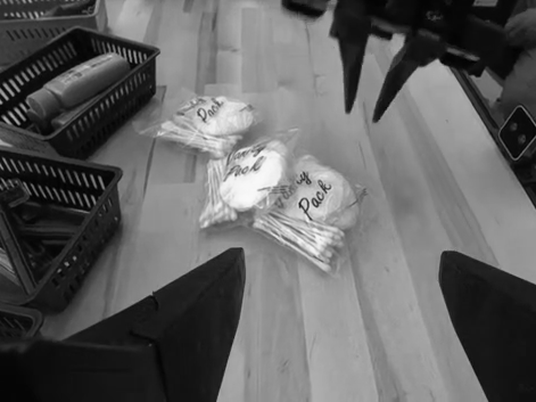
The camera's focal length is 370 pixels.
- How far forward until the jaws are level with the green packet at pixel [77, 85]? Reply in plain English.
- The along-axis distance from the fingertips to the green packet at pixel [77, 85] works out to 10.4 in.
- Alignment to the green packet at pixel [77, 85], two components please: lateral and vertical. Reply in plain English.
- To line the gripper up with the green packet at pixel [77, 85], it should move 9.1 in left and 1.5 in up.
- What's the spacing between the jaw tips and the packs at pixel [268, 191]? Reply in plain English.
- Distance from the claw tips to the packs at pixel [268, 191] is estimated at 7.5 in.
